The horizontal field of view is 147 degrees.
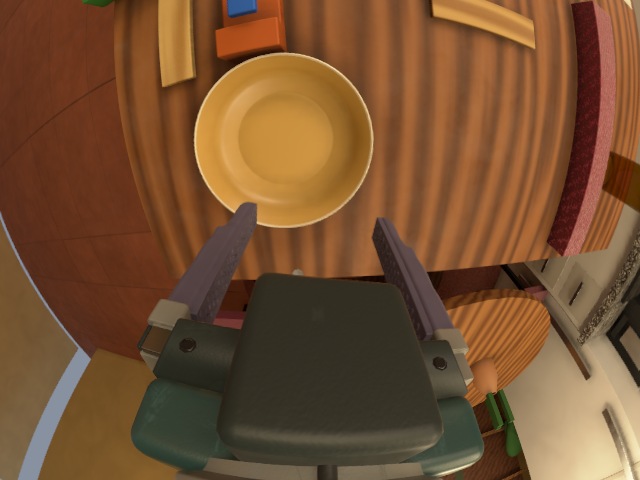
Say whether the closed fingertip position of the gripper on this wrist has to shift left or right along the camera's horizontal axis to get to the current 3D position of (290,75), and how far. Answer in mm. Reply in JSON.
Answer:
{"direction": "left", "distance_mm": 27}

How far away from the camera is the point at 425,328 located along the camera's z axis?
0.08m

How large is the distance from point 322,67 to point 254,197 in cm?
16.1

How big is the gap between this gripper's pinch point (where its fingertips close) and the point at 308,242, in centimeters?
16.4

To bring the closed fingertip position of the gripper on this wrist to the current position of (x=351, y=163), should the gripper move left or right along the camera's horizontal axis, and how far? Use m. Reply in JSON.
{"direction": "right", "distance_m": 0.036}

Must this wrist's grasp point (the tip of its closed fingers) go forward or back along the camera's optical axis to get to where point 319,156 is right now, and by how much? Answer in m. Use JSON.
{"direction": "forward", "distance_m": 0.097}

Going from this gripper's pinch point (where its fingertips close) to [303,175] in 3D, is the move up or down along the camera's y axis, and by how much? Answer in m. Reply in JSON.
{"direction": "up", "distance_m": 0.060}

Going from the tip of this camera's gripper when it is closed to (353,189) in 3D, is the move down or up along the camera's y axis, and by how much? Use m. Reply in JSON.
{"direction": "up", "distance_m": 0.038}

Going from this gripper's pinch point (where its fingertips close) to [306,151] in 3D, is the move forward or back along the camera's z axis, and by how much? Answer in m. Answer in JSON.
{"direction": "forward", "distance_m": 0.094}

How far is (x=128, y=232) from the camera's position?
4.471 ft

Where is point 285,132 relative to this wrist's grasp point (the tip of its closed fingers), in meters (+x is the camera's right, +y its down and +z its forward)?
(-0.035, -0.104, 0.083)

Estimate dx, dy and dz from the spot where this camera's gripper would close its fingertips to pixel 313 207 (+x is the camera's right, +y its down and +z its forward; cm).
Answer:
(-0.5, -2.3, 10.6)

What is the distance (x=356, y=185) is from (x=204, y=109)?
0.17 metres

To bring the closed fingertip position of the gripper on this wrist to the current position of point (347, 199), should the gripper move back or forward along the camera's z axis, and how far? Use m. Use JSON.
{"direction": "forward", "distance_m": 0.082}

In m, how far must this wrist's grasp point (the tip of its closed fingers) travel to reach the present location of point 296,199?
0.12

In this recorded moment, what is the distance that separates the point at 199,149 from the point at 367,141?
0.17 meters

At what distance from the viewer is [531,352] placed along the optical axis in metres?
0.77

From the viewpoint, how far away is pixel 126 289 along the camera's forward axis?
1.65 metres

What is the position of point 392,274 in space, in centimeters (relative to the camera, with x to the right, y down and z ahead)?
(3.8, 1.8, 12.5)

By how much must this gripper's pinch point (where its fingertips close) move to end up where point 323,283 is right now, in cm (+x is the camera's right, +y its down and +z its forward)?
(0.3, 2.2, -11.9)
